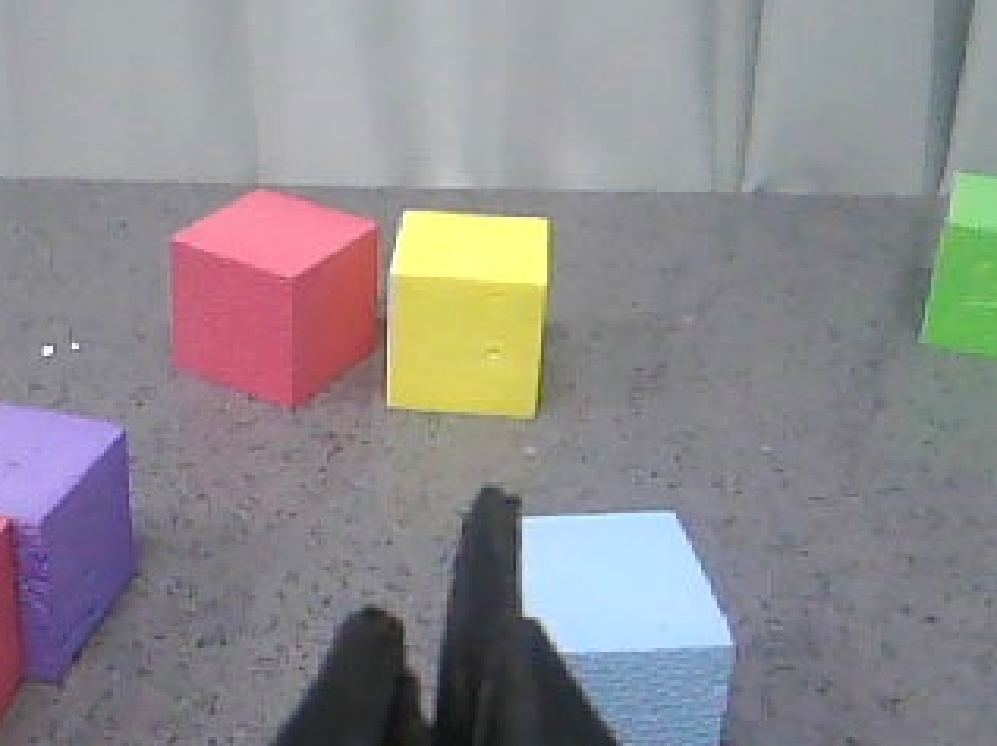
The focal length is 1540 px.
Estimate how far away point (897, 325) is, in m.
0.70
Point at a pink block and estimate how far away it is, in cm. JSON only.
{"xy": [278, 272], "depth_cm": 58.4}
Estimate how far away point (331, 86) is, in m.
0.79
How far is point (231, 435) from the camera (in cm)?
59.3
